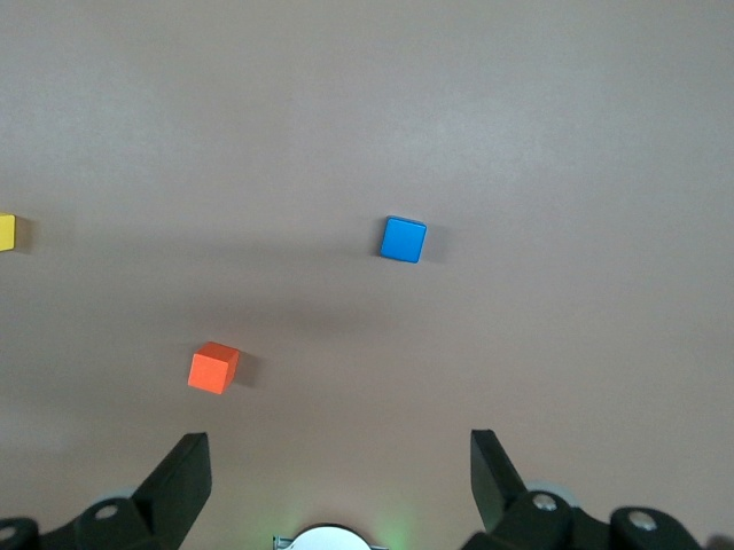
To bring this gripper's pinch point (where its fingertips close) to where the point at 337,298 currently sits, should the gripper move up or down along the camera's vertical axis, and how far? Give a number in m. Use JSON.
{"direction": "up", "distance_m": 0.029}

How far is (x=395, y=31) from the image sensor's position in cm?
55.4

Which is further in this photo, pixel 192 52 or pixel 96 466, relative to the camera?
pixel 96 466

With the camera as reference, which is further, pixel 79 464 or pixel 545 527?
pixel 79 464

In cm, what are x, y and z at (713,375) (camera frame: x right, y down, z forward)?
(48.6, 13.9, 62.1)

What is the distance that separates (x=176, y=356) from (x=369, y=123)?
1.438 ft

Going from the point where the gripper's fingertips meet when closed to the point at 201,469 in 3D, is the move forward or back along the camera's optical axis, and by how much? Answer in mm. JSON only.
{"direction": "back", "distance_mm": 21}

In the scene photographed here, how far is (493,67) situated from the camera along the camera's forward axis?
55.6 centimetres

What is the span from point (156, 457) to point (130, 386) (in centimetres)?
12.4

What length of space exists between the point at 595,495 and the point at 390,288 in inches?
17.72

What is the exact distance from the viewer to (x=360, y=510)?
695 millimetres

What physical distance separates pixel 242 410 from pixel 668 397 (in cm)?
62.3

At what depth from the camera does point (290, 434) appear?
2.215 feet

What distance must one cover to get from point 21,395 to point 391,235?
631mm

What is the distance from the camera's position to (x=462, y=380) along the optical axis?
0.643 meters

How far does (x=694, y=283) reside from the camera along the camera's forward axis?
597 millimetres

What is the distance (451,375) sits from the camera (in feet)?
2.105

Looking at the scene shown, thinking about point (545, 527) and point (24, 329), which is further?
point (24, 329)

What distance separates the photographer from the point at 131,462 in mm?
699

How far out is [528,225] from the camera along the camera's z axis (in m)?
0.593

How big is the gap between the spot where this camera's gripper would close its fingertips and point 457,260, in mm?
470

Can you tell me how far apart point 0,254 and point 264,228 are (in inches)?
15.52

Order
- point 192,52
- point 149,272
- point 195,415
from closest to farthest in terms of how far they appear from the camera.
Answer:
point 192,52, point 149,272, point 195,415

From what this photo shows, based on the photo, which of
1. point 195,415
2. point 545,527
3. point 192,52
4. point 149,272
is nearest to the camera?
point 545,527

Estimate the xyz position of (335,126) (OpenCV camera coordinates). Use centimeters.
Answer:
(-4.5, -19.7, 58.1)

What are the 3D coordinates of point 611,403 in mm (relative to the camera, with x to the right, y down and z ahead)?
(351, 184, 638)

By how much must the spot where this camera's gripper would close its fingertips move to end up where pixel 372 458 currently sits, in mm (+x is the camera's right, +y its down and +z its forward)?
(14, 219, 512)
